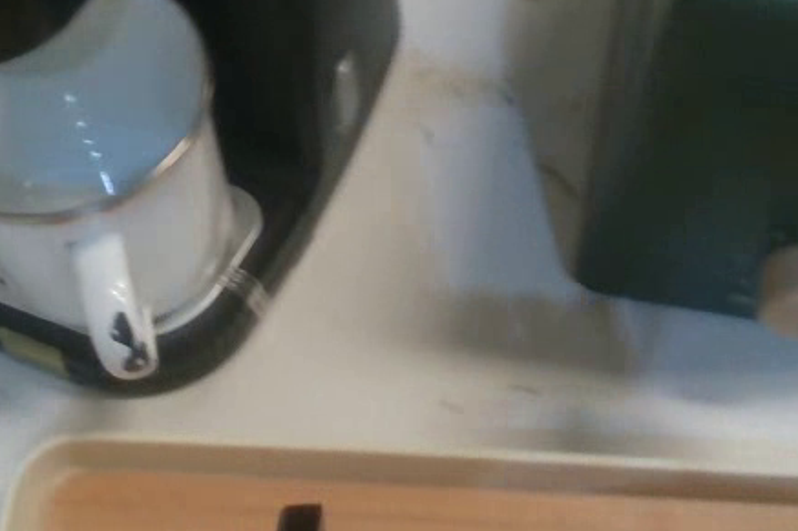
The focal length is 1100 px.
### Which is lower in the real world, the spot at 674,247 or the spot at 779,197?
spot at 674,247

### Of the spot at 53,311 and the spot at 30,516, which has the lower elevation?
spot at 30,516

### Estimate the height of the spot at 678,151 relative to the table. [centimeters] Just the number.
9.3

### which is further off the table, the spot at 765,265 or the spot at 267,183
spot at 765,265

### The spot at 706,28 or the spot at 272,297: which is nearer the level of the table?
spot at 272,297

